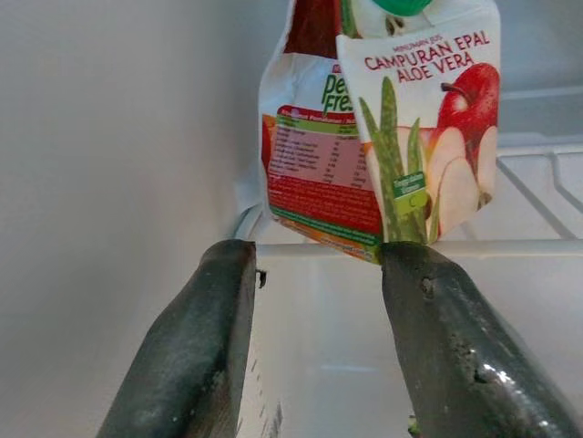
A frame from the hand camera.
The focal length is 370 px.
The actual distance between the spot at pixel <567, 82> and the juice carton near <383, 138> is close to 280 mm.
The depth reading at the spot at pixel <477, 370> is 56 mm.
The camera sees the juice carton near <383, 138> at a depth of 103 mm.
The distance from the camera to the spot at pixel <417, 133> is 109 mm.
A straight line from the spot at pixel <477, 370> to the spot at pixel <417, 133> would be 72 mm long.
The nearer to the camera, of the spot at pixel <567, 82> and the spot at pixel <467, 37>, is the spot at pixel <467, 37>.
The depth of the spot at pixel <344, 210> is 117 mm.
